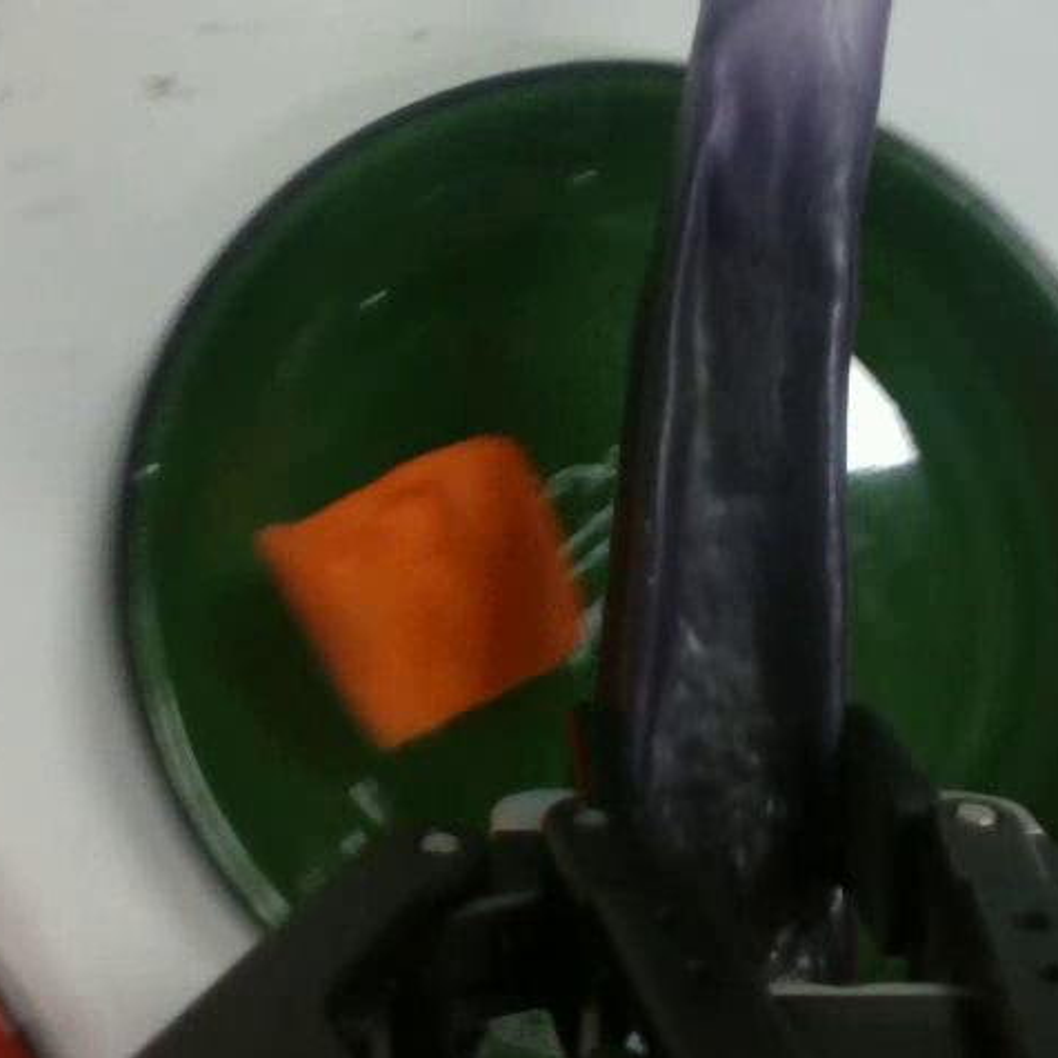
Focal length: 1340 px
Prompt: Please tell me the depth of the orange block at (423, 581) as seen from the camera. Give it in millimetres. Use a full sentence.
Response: The camera sees the orange block at (423, 581) at a depth of 247 millimetres.

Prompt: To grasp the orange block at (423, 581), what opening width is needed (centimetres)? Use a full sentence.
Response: The orange block at (423, 581) is roughly 5.1 centimetres across.

